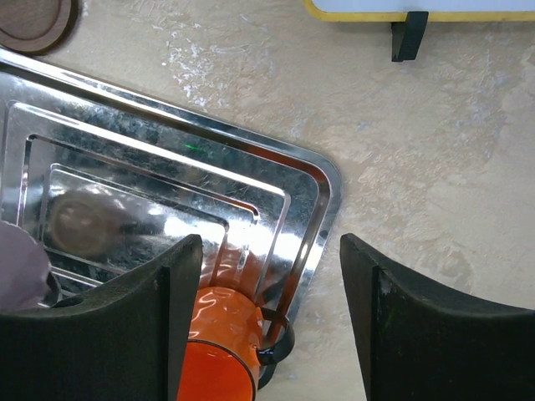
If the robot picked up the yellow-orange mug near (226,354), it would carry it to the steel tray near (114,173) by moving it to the left in the frame.
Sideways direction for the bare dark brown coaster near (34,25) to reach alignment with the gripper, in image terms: right.
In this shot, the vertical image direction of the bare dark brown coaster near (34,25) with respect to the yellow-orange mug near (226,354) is up.
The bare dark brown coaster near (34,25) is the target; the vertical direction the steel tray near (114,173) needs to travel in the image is up.
